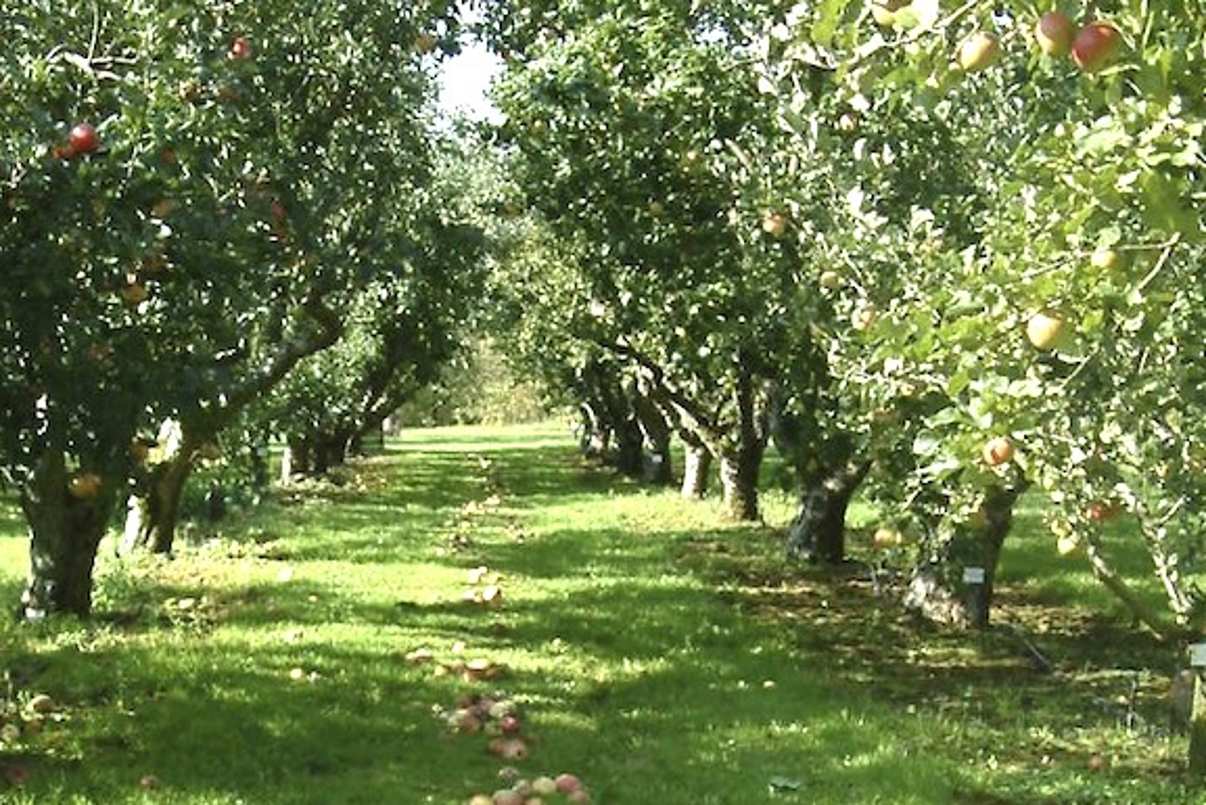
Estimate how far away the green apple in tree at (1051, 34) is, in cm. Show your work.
Edge pixels: (1054, 11), (1054, 56)
Actual span ≈ 9.4 cm
Apparent span = 56 - 11 = 45 px
Focal length ≈ 1480 px
Distance from the camera = focal length · actual span / apparent span = 1480 · 9.4 / 45 = 309.2 cm
